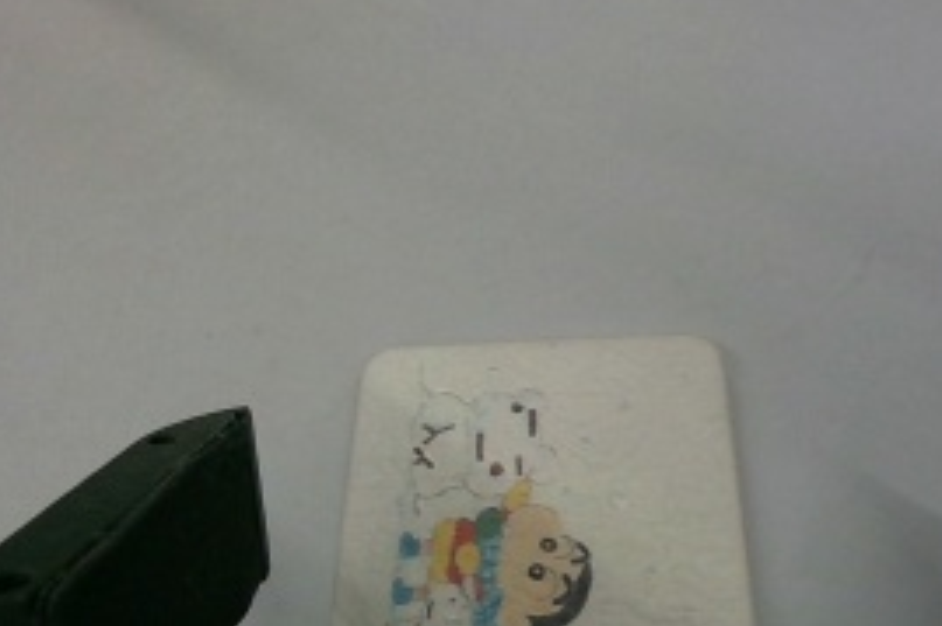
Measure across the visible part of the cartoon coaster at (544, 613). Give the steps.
True span ≈ 5.8 cm
Opposite edges: (344, 535), (740, 535)
Span in the image = 740 − 344 = 396 px
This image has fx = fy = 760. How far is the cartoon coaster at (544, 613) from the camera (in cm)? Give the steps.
Distance = focal length × true span ÷ span in the image = 760 × 5.8 ÷ 396 = 11.1 cm
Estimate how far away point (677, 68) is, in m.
0.157
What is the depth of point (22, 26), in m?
0.183
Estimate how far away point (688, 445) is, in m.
0.116
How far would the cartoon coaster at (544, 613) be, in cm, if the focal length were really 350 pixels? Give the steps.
Distance = focal length × true span ÷ span in the image = 350 × 5.8 ÷ 396 = 5.1 cm
